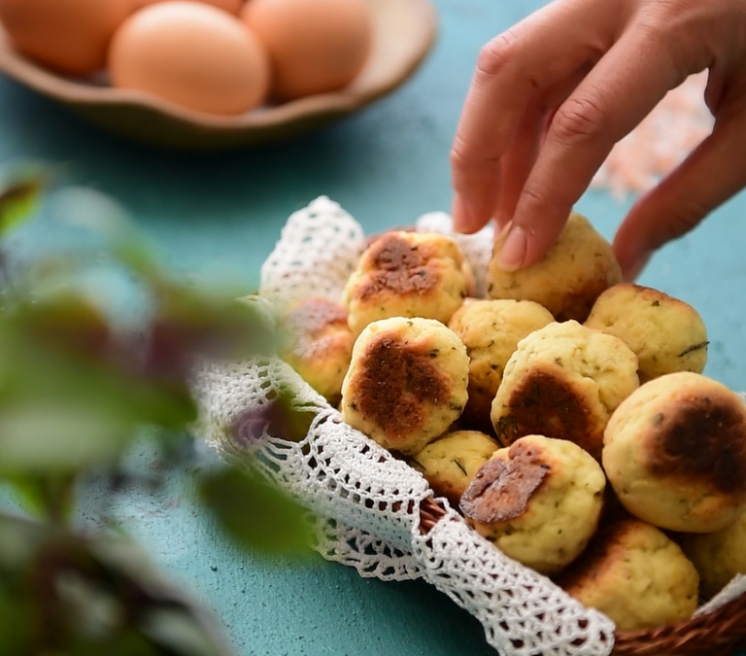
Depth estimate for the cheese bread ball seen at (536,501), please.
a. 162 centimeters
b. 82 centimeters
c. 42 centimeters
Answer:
c
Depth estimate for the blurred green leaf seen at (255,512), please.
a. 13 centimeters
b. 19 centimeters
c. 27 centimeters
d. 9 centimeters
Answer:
c
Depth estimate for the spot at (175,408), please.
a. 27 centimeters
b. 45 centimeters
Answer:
a
